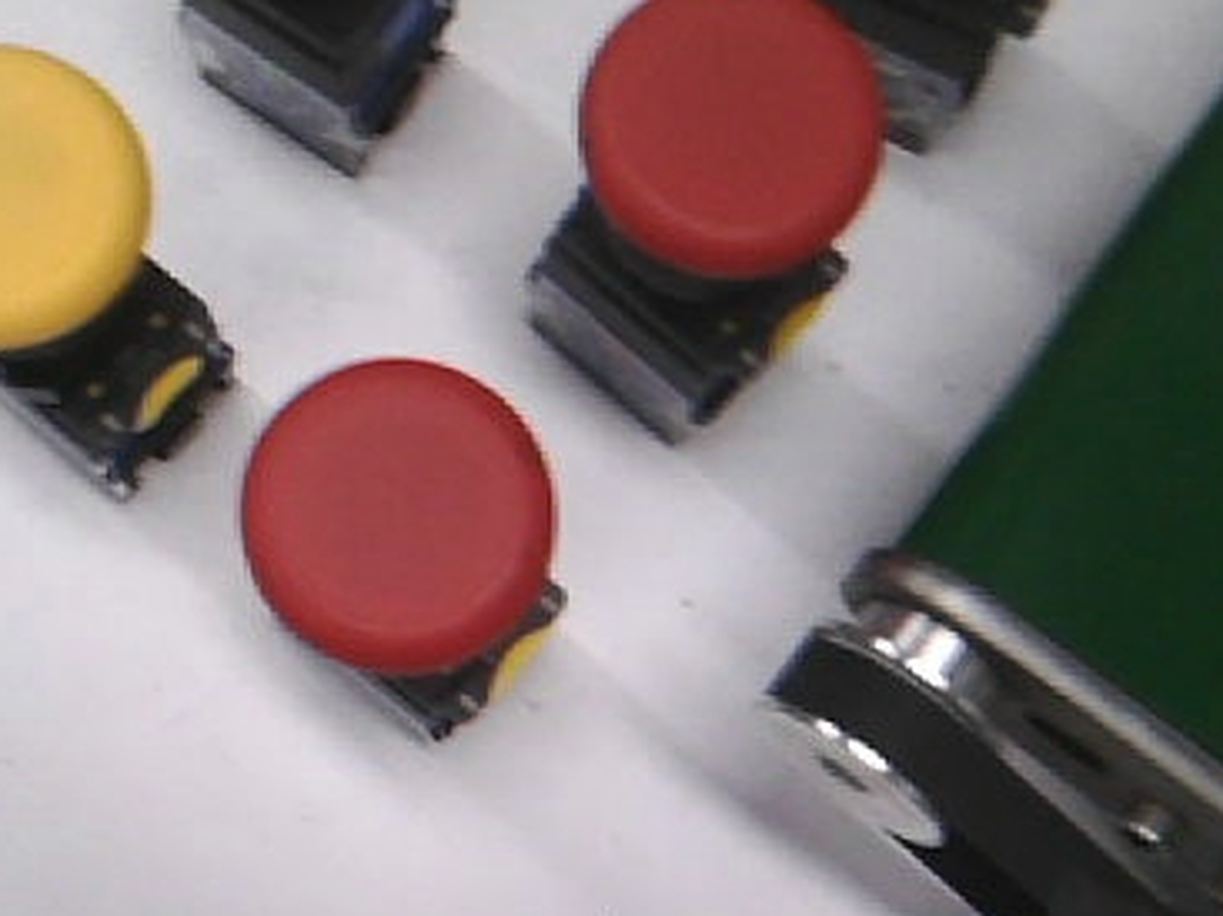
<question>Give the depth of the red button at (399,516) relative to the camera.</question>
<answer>Somewhere near 19.6 cm.</answer>
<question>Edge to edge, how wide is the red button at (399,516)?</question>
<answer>3.7 cm, roughly.</answer>
